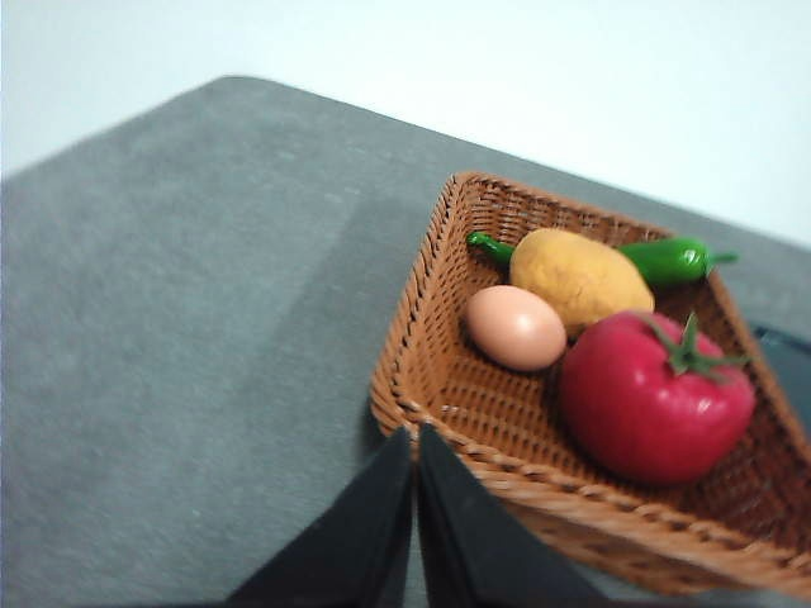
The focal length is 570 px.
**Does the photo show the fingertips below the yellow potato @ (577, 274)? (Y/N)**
Y

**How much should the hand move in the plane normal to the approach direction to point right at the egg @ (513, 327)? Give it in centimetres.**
right 5.2 centimetres / down 4.9 centimetres

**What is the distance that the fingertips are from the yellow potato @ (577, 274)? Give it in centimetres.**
24.1 centimetres

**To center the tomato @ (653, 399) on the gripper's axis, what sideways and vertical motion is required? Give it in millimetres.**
right 100 millimetres / down 53 millimetres

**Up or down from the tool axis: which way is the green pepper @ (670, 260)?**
down

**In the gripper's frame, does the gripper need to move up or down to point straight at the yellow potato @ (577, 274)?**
down

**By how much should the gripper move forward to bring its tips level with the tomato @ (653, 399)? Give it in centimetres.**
11.2 centimetres

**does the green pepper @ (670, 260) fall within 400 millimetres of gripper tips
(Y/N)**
Y

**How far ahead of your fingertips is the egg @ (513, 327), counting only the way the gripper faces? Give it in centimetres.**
18.1 centimetres

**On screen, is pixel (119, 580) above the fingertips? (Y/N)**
N

